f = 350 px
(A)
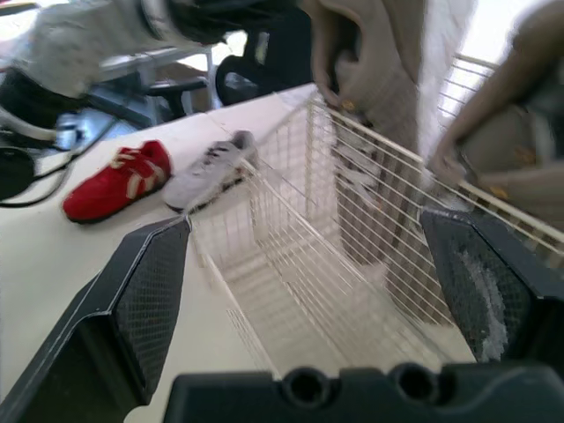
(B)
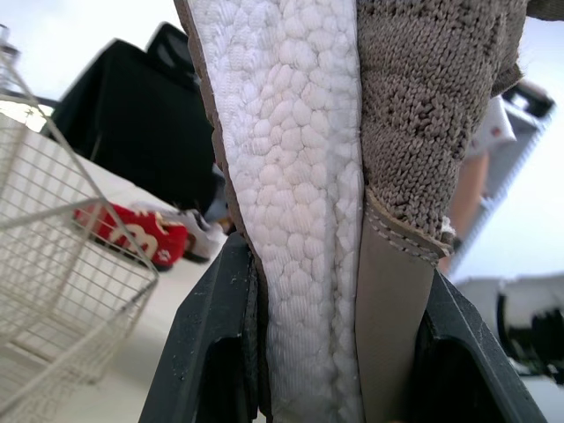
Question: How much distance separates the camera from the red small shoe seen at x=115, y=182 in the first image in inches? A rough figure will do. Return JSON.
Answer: {"value_in": 19}

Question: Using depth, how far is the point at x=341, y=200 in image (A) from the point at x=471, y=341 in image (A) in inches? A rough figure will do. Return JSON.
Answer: {"value_in": 11}

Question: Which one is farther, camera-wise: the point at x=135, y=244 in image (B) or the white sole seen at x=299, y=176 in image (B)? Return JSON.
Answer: {"value": "point at x=135, y=244 in image (B)"}

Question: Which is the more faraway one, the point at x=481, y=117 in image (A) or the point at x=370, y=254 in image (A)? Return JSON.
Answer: {"value": "point at x=370, y=254 in image (A)"}

